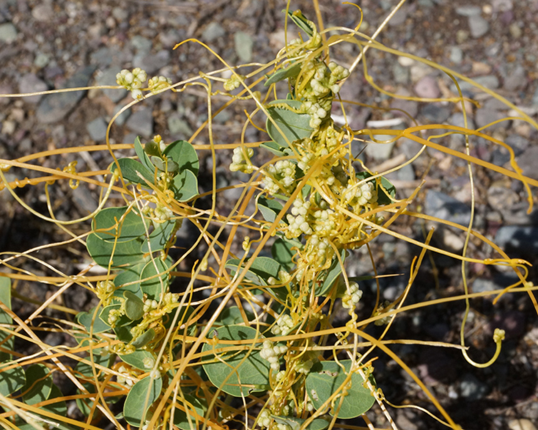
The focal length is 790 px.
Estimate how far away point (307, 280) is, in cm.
20.0
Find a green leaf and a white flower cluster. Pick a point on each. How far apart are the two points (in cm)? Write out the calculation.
Green leaf: at (234, 365), depth ≈ 20.2 cm
White flower cluster: at (299, 218), depth ≈ 18.9 cm
Gap in the image plane ≈ 4.1 cm
Depth gap = 20.2 - 18.9 = 1.3 cm
Distance = sqrt(gap in the image plane^2 + depth gap^2) = sqrt(4.1^2 + 1.3^2) = 4.3 cm
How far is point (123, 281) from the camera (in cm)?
21.4
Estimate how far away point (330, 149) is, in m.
0.19
